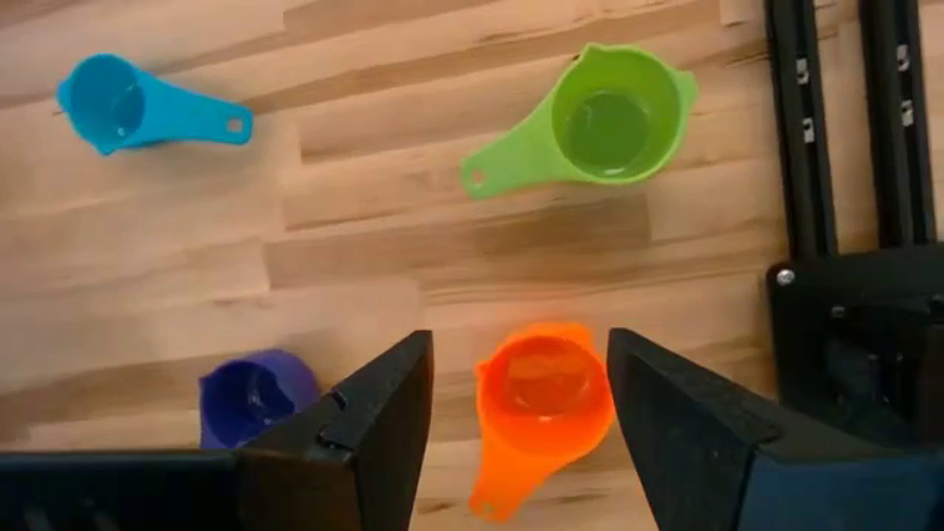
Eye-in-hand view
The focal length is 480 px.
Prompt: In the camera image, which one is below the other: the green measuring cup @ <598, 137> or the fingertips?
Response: the fingertips

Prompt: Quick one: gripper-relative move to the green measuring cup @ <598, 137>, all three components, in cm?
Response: right 7.0, up 2.3, forward 24.5

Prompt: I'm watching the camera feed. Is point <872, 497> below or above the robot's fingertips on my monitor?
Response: below

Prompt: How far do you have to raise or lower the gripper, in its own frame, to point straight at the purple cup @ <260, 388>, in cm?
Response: down 16.7

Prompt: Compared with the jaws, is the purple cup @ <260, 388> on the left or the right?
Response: left

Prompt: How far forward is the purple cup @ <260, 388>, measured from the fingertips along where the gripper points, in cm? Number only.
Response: 22.2

